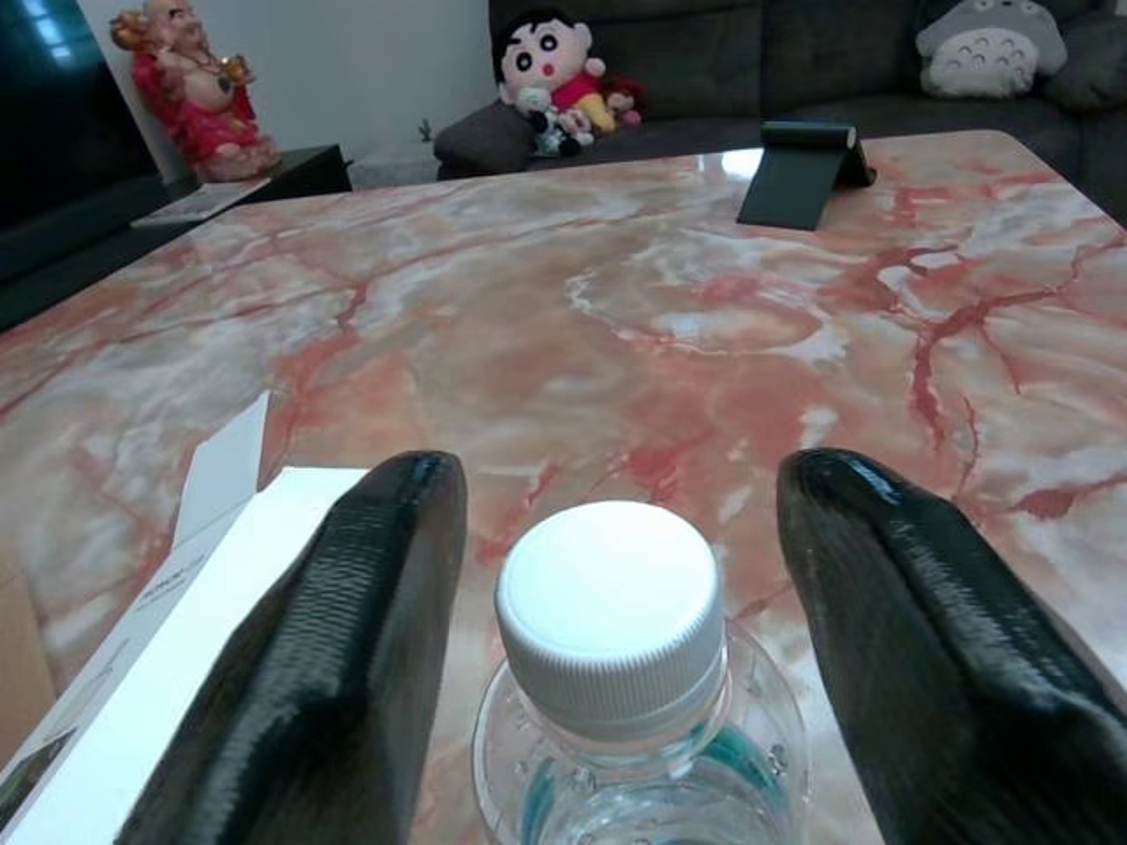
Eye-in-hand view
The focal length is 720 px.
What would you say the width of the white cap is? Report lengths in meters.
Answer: 0.026
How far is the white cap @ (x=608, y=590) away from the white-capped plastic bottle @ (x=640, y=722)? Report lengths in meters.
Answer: 0.016
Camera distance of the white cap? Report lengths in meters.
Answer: 0.085
